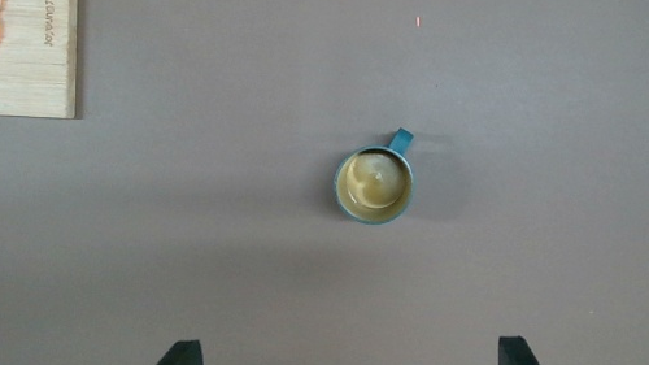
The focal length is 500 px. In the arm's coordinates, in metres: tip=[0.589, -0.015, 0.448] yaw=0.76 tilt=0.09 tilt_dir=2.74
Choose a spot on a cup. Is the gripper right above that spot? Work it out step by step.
Cup: pixel (374, 178)
Spot straight below the gripper: (385, 200)
Error right in the picture ≈ -0.013 m
Error up in the picture ≈ 0.027 m
Picture right, in the arm's axes = (cos(yaw), sin(yaw)) = (cos(0.76), sin(0.76)) = (0.725, 0.689)
Picture up, in the arm's axes = (-sin(yaw), cos(yaw)) = (-0.689, 0.725)
Move = error right × picture right + error up × picture up = -0.013 × (0.725, 0.689) + 0.027 × (-0.689, 0.725) = (-0.028, 0.011) m
Target = tip + move = (0.589, -0.015) + (-0.028, 0.011) = (0.561, -0.004) m
Distance to move = √((-0.028)² + 0.011²) = 0.030 m
Lined up (within 0.02 m)? 0.030 ≥ 0.02, so no
